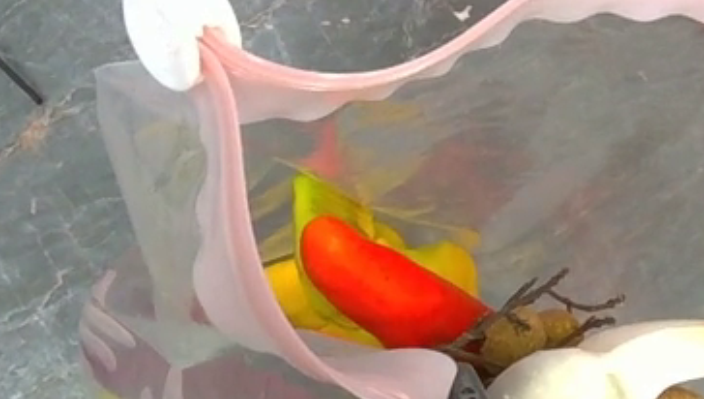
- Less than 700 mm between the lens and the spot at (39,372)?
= yes
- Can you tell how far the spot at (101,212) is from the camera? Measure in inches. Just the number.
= 17.0
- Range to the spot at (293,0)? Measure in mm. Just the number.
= 461
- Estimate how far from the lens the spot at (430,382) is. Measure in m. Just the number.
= 0.132
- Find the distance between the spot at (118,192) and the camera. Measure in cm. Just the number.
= 43.4
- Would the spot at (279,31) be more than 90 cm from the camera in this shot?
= no
